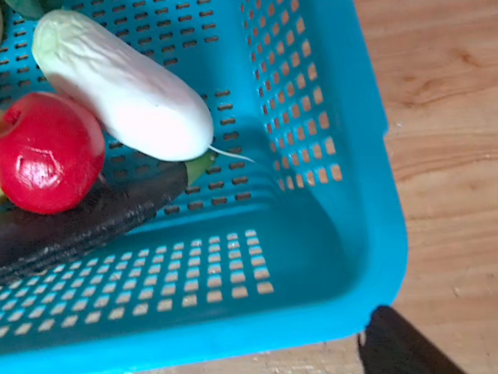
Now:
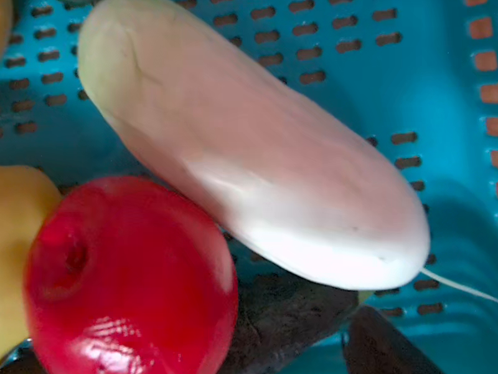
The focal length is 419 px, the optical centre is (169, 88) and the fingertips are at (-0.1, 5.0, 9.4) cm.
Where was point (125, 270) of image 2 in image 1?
[38, 121]
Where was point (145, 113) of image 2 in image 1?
[62, 65]
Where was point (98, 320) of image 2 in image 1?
[22, 145]
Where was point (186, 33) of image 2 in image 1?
[85, 24]
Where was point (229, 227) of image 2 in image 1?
[104, 121]
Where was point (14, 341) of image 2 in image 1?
out of view
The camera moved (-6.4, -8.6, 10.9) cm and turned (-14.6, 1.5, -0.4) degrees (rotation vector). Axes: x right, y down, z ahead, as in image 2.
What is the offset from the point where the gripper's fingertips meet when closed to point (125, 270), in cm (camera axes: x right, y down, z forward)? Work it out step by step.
Same point in image 1: (38, 121)
Lens distortion: small
With the camera's turn undone = (38, 121) rotated by (14.6, -1.5, 0.4) degrees = (24, 12)
Parallax in y = 12 - 270 = -258 px
Pixels from centre = 12 - 88 = -76 px
Depth = (focal length * move down - pixels from centre * move ahead) / parallax = (419 * (-8.6) - (-76) * 10.9) / (-258) = (-3603.4 - (-828.4)) / (-258) = -2775 / (-258) = 10.8 cm
Right of the camera: about -1.1 cm
Down from the camera: about 4.3 cm
Offset = (right, down, depth) - fingertips = (-1.1, 4.3, 10.8) - (-0.1, 5.0, 9.4) = (-1.0, -0.7, 1.4) cm
Between the fingers? maybe
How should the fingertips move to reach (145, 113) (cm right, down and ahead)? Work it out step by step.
Same point in image 1: (62, 65)
Lens distortion: small
With the camera's turn undone = (62, 65) rotated by (14.6, -1.5, 0.4) degrees = (45, -48)
Parallax in y = -48 - 113 = -161 px
Pixels from centre = -48 - 88 = -136 px
Depth = (focal length * move down - pixels from centre * move ahead) / parallax = (419 * (-8.6) - (-136) * 10.9) / (-161) = (-3603.4 - (-1482.4)) / (-161) = -2121 / (-161) = 13.2 cm
Right of the camera = (x - centre x) * depth / focal length = (145 - 169) * 13.2 / 419 = -0.8 cm
Down from the camera = (y - centre y) * depth / focal length = (113 - 88) * 13.2 / 419 = 0.8 cm
Offset = (right, down, depth) - fingertips = (-0.8, 0.8, 13.2) - (-0.1, 5.0, 9.4) = (-0.7, -4.2, 3.8) cm
Between the fingers? no
